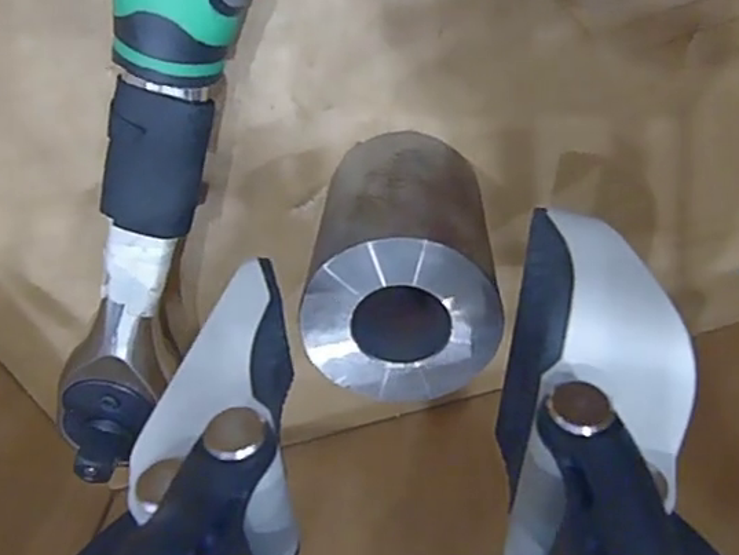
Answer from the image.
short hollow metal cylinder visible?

yes

